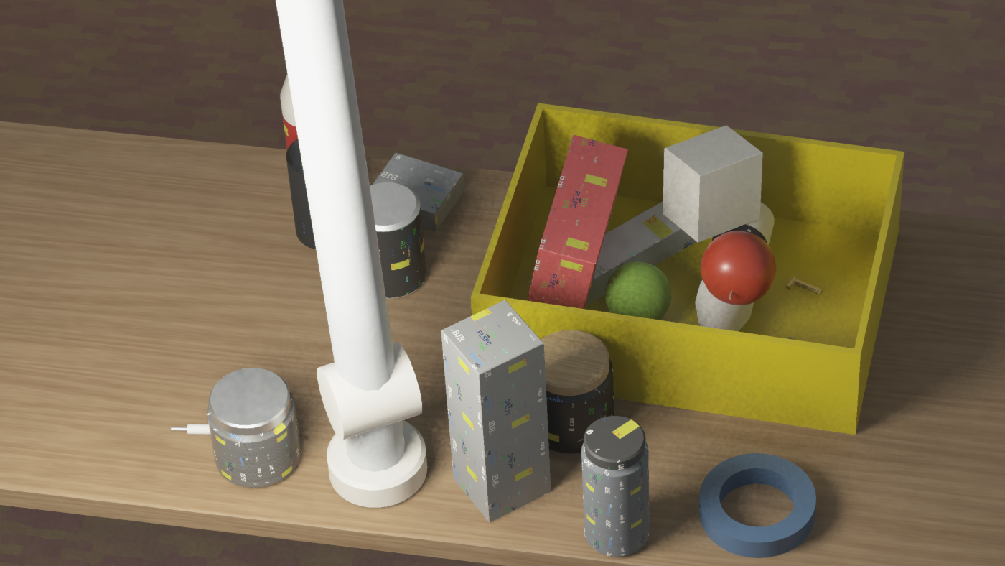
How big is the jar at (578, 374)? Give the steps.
Physical span ≈ 11.4 cm
Edges: (575, 330), (583, 443)
Span in the image = sqrt((583 - 575)^2 + (443 - 330)^2) = 113 px
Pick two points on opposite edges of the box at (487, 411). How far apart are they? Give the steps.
Physical span ≈ 10.1 cm
Edges: (448, 415), (546, 407)
Span in the image = sqrt((546 - 448)^2 + (415 - 407)^2) = 98 px
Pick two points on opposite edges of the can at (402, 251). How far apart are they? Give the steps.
Physical span ≈ 12.3 cm
Edges: (393, 182), (409, 294)
Span in the image = sqrt((409 - 393)^2 + (294 - 182)^2) = 113 px
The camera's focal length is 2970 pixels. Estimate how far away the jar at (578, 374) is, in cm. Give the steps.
Distance from the camera = focal length * physical span / span in the image = 2970 * 11.4 / 113 = 299.6 cm
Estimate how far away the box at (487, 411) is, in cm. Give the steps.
Distance from the camera = focal length * physical span / span in the image = 2970 * 10.1 / 98 = 306.1 cm
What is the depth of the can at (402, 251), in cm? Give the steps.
Distance from the camera = focal length * physical span / span in the image = 2970 * 12.3 / 113 = 323.3 cm
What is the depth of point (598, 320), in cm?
300.3
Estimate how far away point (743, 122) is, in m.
4.594
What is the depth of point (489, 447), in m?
2.894
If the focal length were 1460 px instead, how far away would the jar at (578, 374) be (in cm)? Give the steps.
Distance from the camera = focal length * physical span / span in the image = 1460 * 11.4 / 113 = 147.3 cm
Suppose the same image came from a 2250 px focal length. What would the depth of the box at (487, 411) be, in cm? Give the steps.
Distance from the camera = focal length * physical span / span in the image = 2250 * 10.1 / 98 = 231.9 cm
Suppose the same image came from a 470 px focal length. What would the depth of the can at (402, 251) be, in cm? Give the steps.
Distance from the camera = focal length * physical span / span in the image = 470 * 12.3 / 113 = 51.2 cm
